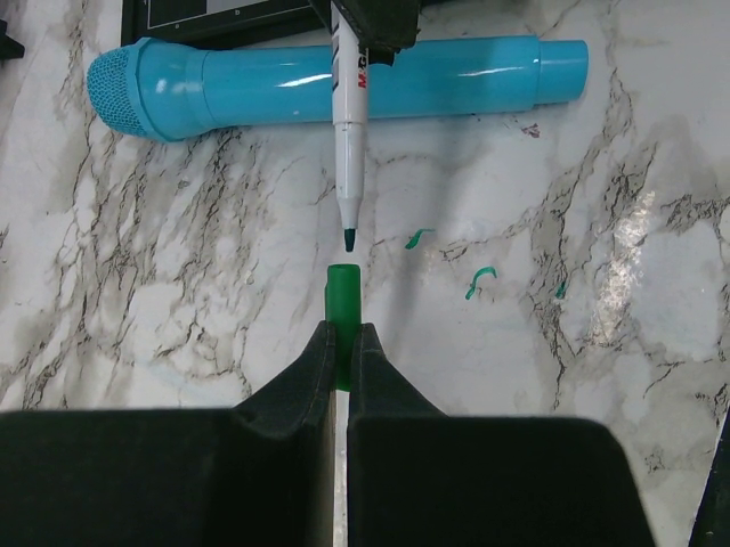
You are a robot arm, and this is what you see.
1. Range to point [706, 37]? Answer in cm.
Around 20.4 centimeters.
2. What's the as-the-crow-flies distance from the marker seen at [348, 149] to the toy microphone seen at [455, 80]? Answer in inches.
Around 3.9 inches.
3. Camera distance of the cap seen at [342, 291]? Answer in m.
Around 0.143 meters.
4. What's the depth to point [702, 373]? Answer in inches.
Around 7.1 inches.
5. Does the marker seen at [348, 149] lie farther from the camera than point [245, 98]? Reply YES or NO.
NO.
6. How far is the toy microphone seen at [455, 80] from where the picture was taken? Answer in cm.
Around 19.5 centimeters.
